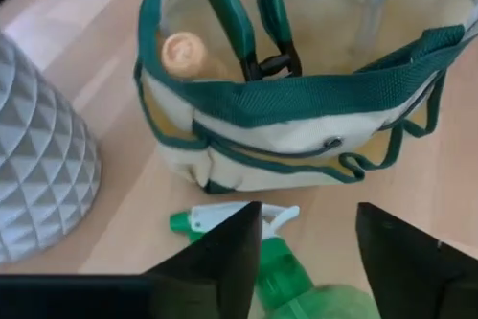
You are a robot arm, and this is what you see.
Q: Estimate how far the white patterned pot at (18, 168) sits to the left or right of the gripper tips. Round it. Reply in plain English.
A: Roughly 0.15 m to the left for the white patterned pot at (18, 168).
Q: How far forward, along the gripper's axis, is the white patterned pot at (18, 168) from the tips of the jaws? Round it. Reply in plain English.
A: Looks like 0.06 m.
